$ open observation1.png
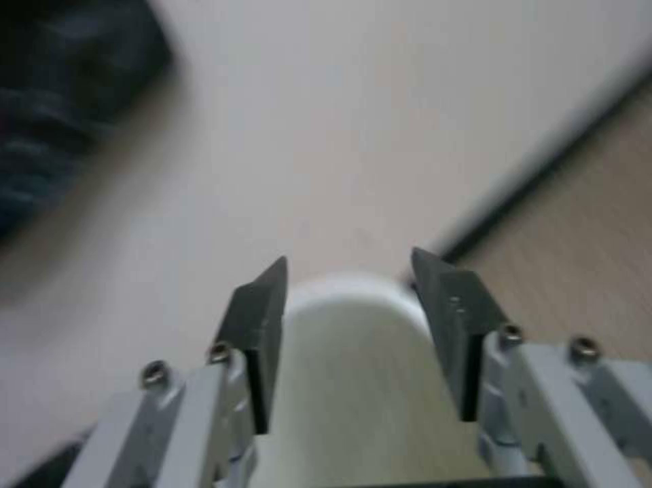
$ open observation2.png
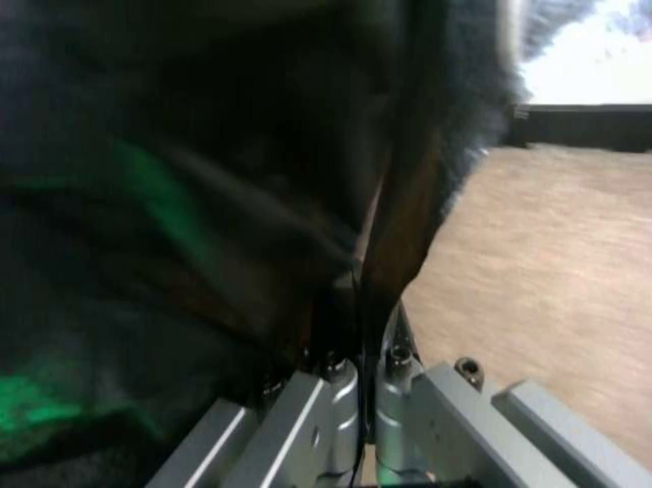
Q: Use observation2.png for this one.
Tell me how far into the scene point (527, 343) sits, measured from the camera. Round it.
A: 28cm
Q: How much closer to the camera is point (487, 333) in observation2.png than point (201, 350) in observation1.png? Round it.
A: 20cm
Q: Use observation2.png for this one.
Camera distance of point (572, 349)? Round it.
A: 27cm
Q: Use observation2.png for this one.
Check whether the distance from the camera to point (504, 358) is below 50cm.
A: Yes
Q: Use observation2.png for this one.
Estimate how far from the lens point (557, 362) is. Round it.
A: 27cm
